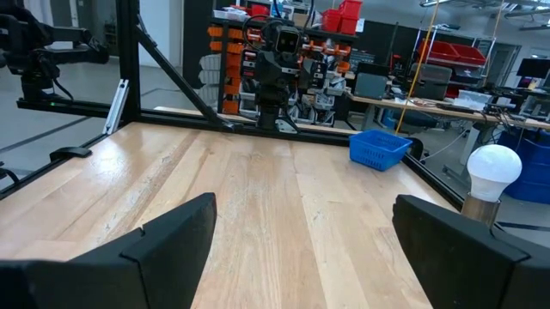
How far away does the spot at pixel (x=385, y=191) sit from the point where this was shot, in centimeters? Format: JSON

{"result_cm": 54.7}

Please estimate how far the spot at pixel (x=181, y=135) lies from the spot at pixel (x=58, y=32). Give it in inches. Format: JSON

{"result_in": 17.2}

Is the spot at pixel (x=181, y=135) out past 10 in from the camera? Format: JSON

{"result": true}

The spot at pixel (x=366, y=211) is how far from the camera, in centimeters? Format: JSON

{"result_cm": 46.9}

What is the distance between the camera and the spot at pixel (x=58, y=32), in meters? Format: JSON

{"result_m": 0.722}

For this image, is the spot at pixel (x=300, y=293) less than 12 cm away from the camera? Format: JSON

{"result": false}

